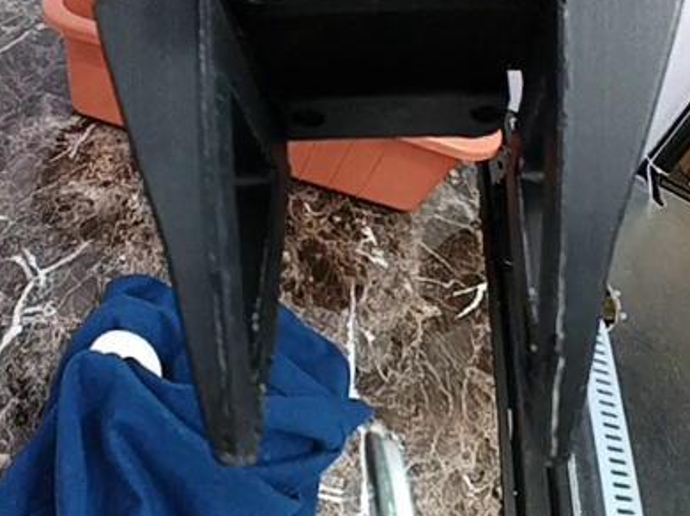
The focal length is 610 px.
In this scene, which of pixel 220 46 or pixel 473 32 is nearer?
pixel 220 46

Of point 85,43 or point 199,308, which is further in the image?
point 85,43

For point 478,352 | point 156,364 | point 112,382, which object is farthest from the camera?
point 478,352

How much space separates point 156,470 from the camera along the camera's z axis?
0.826 ft

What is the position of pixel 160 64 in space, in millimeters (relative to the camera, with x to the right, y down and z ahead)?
(-28, -29, 85)

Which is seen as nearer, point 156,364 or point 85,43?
point 156,364

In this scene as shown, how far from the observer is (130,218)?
0.42m

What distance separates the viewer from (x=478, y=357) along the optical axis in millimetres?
447

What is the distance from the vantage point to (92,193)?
1.394 feet

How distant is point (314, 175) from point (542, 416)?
42.3cm

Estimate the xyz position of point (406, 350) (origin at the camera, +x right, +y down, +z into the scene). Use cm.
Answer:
(4.3, 6.6, 42.9)

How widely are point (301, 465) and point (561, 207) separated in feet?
0.80

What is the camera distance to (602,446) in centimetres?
42.6

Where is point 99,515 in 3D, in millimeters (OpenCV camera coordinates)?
(-114, 116, 247)

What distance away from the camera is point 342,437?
30.5 cm

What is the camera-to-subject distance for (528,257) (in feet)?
0.37

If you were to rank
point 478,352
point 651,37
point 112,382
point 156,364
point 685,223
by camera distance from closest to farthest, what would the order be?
1. point 651,37
2. point 112,382
3. point 156,364
4. point 478,352
5. point 685,223

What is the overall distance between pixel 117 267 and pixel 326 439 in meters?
0.19

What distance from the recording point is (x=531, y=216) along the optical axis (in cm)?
11.7

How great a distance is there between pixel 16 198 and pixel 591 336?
1.382 feet

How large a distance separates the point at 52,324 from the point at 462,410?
0.28m

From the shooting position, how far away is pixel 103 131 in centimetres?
47.3

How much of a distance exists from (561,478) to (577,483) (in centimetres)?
1.4
